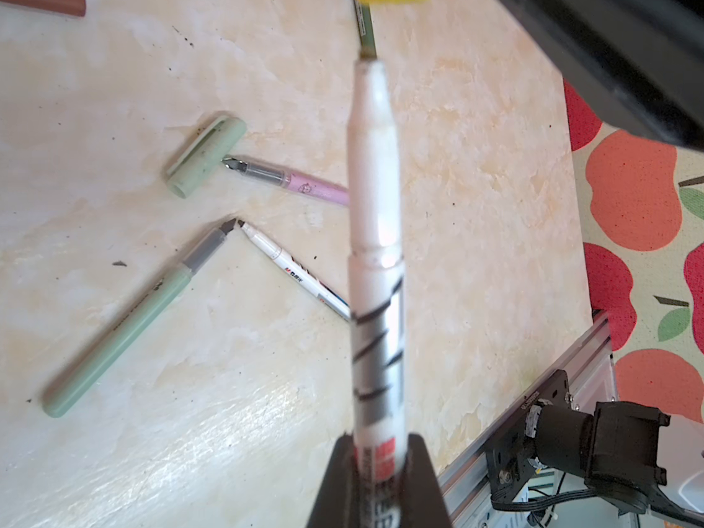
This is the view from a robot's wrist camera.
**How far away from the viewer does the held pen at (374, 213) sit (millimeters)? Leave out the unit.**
68

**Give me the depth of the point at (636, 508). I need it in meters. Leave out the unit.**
0.405

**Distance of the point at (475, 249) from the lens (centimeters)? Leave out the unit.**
44.4

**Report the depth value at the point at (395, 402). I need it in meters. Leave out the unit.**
0.078

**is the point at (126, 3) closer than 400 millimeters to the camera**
yep

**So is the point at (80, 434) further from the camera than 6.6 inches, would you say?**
yep

